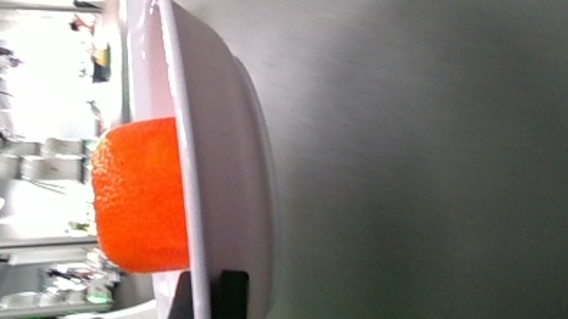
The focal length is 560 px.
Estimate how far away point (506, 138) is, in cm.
15.0
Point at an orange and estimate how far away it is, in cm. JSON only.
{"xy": [137, 178], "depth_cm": 19.0}
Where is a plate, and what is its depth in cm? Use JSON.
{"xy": [187, 78], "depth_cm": 16.3}
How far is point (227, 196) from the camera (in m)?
0.159
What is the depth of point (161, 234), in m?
0.187
